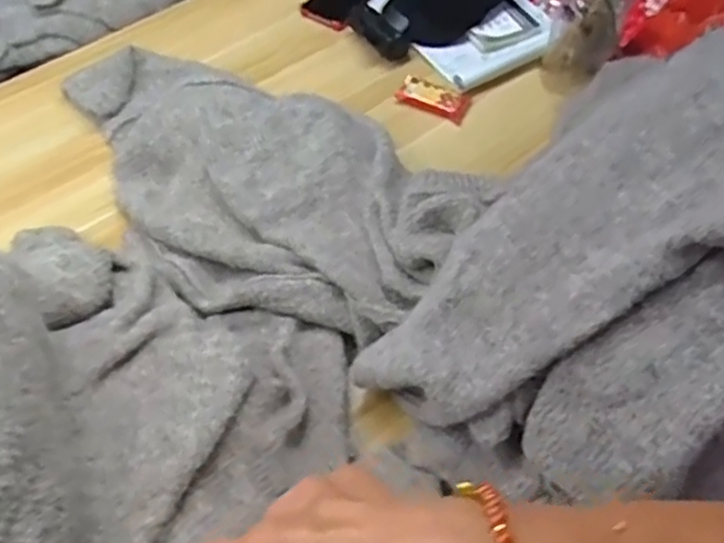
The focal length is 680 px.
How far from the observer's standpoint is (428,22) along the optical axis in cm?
94.5

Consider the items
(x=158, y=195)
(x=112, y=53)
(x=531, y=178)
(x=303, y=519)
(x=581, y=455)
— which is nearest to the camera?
(x=303, y=519)

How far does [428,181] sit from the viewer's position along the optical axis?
692 mm

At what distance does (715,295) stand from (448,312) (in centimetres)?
20.6

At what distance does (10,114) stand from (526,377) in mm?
765

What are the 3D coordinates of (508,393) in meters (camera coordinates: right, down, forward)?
(0.122, 0.102, 0.565)

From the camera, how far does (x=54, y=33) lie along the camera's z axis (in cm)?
96.9

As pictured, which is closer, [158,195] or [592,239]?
[592,239]

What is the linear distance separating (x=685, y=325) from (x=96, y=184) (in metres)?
0.680

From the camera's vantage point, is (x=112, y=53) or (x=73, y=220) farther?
(x=112, y=53)

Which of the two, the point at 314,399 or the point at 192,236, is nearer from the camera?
the point at 314,399

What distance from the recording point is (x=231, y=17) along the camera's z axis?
3.265 ft

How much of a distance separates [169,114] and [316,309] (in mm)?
321

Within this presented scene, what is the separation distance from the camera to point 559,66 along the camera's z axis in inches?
35.76

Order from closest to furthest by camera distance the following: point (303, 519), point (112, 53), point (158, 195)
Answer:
point (303, 519) < point (158, 195) < point (112, 53)

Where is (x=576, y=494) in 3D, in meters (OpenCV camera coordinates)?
(0.174, 0.181, 0.549)

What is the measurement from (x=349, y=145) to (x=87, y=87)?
368 millimetres

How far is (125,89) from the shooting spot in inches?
34.78

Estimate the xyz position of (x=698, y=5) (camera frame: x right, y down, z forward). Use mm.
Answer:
(507, -401, 1022)

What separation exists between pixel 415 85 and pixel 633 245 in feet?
1.530

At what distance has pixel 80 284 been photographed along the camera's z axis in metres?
0.646

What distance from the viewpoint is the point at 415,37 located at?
3.135 feet

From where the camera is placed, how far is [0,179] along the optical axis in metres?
0.857
